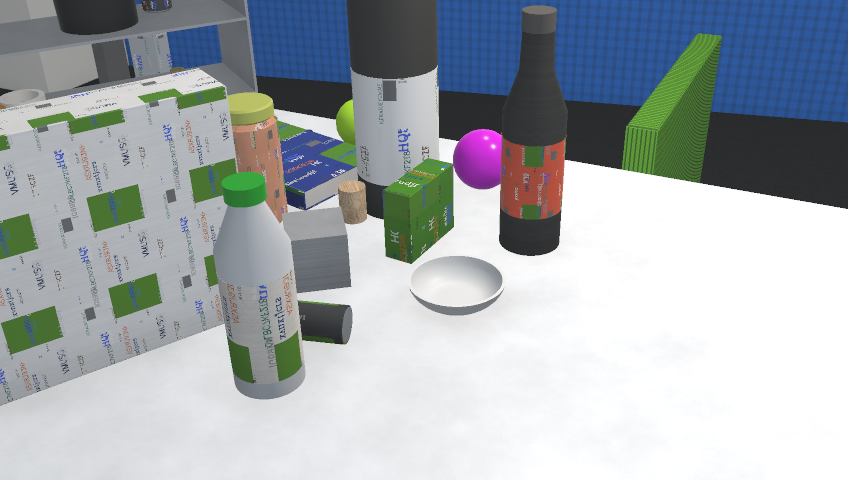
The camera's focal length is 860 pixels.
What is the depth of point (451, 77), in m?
3.487
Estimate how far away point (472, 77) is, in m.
3.462
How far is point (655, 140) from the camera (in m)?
1.706
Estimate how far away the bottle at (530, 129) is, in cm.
77.9
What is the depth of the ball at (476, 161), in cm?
93.4
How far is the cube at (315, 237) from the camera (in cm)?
80.6
